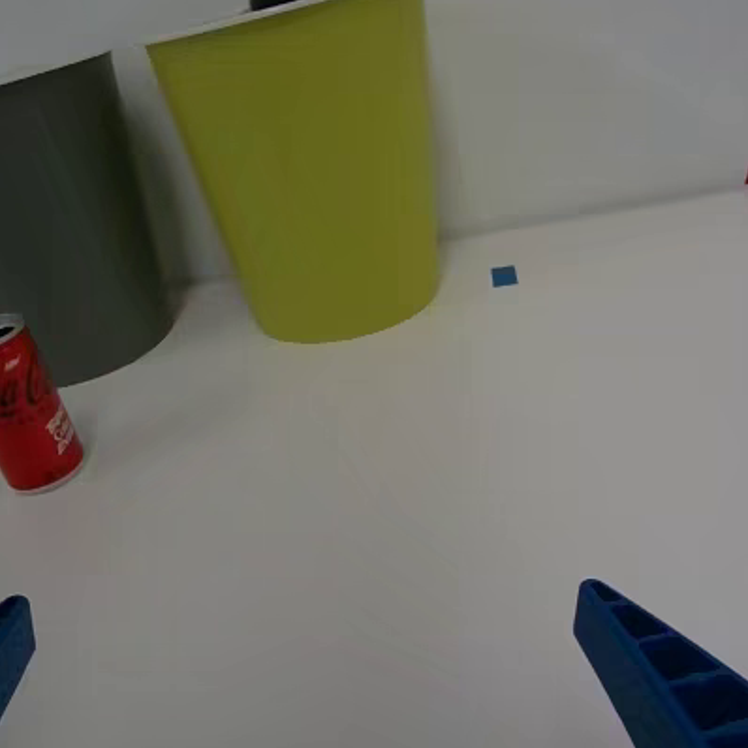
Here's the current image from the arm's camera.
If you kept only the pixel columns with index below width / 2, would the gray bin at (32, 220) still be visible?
yes
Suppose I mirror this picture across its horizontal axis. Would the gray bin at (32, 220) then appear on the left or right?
left
